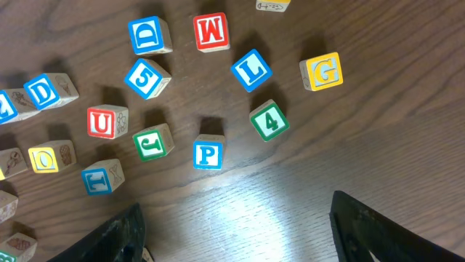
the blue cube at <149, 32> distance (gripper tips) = 19.6cm.
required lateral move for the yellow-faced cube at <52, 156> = Left.
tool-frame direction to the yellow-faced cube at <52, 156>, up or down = Down.
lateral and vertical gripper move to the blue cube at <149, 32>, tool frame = Left by 7.8cm, then up by 6.3cm.
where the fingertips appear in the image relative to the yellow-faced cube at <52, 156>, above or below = Below.
